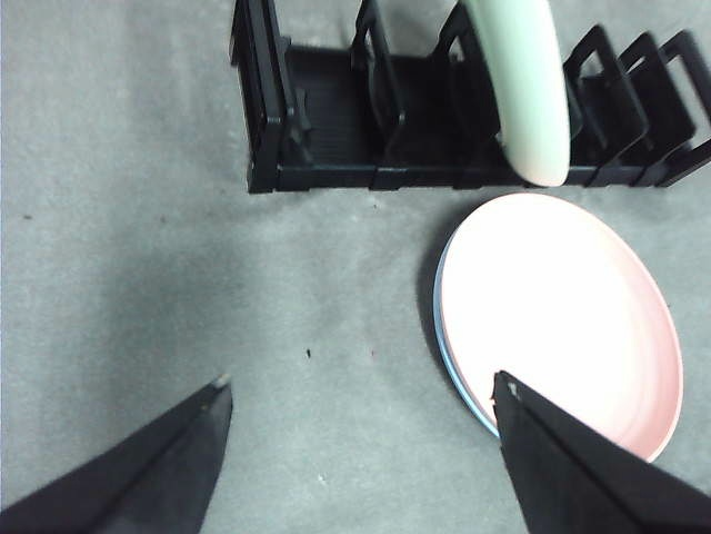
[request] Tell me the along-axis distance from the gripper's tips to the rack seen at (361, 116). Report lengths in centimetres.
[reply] Around 29.9 centimetres to go.
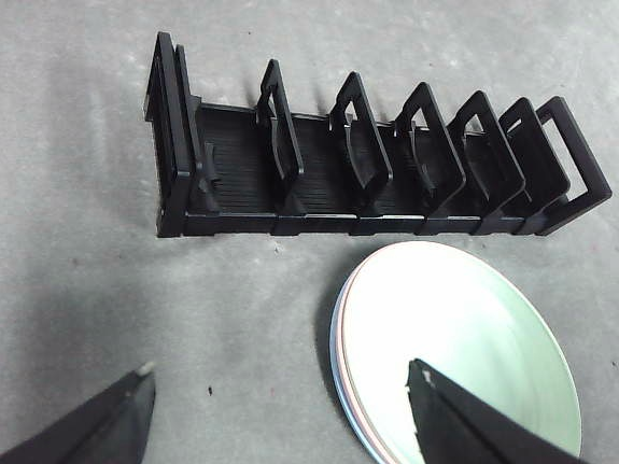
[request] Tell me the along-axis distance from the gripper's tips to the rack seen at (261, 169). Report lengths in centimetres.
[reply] Around 30.4 centimetres to go.
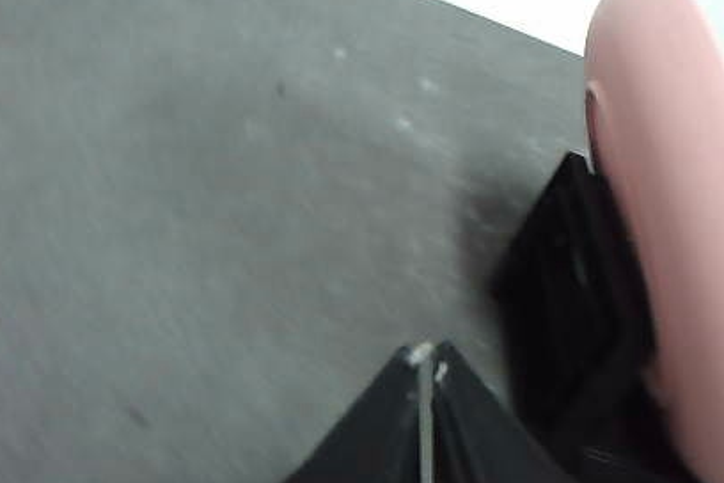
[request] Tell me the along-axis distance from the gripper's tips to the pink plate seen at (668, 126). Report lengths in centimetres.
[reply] Around 11.4 centimetres to go.
